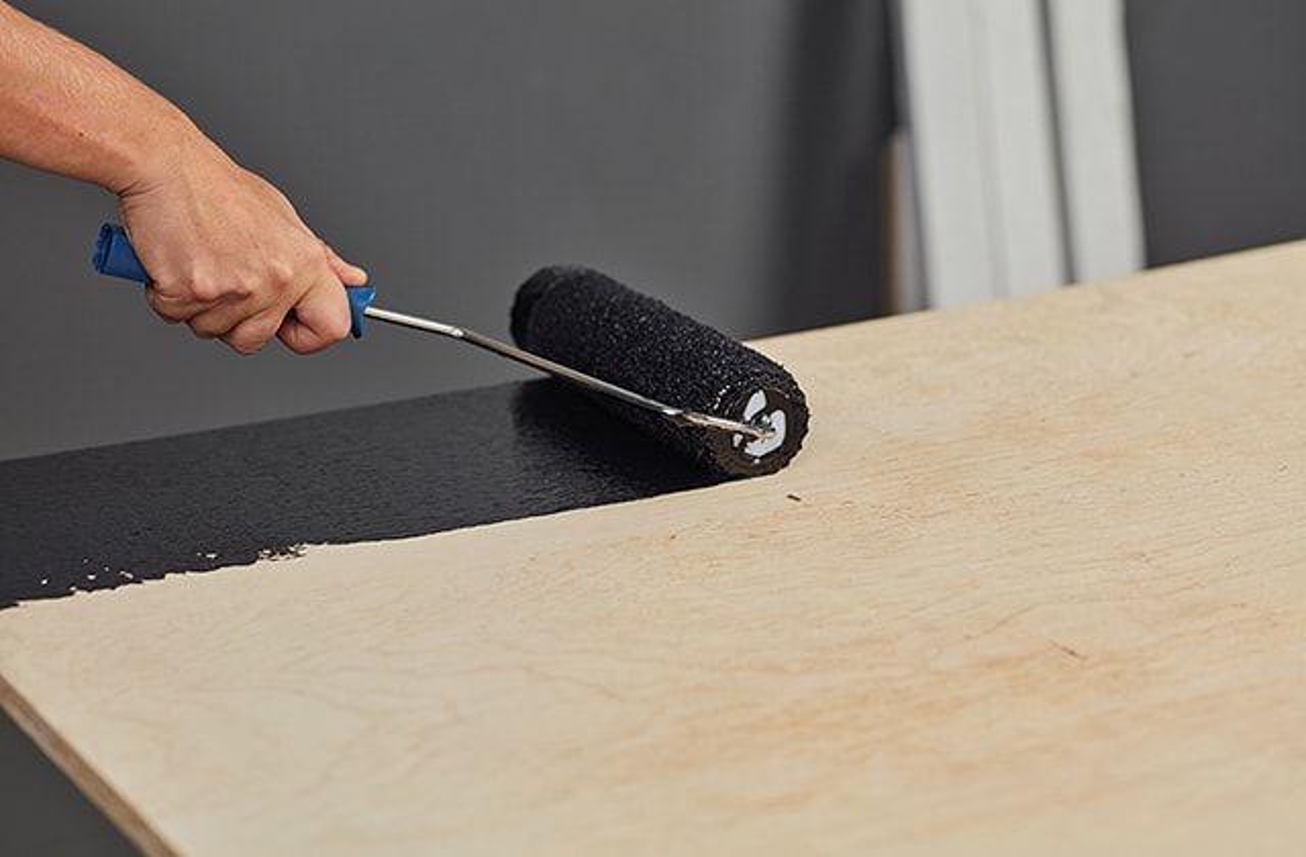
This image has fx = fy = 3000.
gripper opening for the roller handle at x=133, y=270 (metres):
0.03
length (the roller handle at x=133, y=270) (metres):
0.12
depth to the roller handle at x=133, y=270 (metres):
1.36
